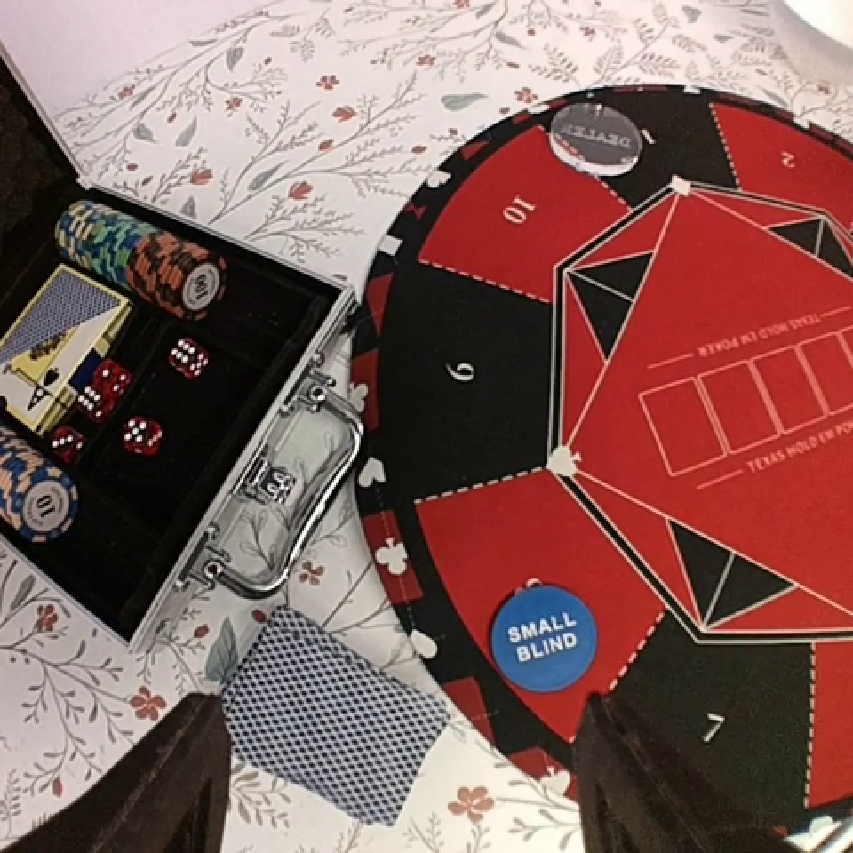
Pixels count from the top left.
Q: Looking at the picture, is the blue round button to the right or to the left of the fingertips?
A: right
Q: Taking the case at (224, 507) as the reference point, is the blue round button to the right or to the left in the picture?
A: right
Q: In this photo, which way must the blue round button travel vertically to reach the case at (224, 507): up or down?
A: up
Q: Would the fingertips overshoot the level of the case at (224, 507) were the gripper moved 0.07 m forward along its axis?
A: No
